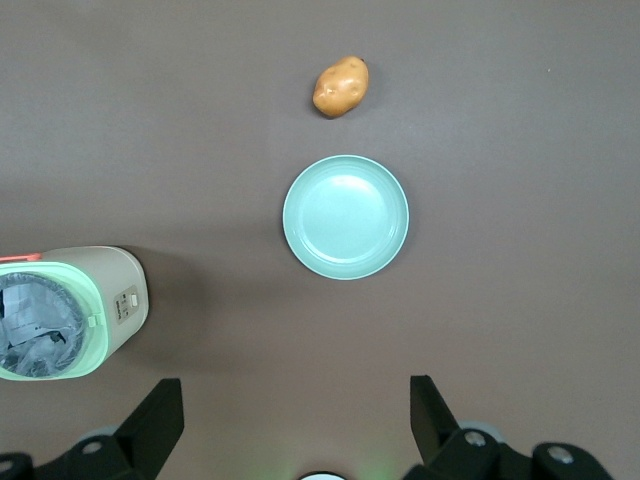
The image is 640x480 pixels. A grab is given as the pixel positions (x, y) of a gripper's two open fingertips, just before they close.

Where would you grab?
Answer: [[326, 63], [356, 114]]

